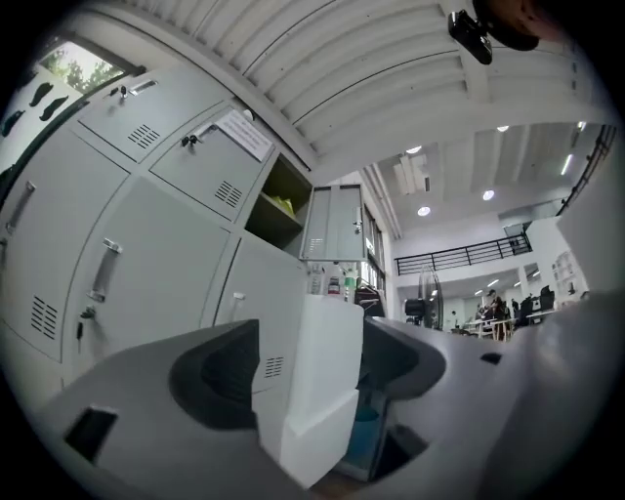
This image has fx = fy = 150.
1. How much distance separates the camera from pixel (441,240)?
192.0 inches
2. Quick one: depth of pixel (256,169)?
18.0 inches
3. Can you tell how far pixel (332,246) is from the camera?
22.0 inches
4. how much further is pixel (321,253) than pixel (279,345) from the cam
5.8 inches
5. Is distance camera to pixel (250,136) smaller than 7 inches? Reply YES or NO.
NO
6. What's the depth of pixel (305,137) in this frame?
55.0 inches
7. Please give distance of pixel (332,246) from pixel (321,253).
1.9 inches
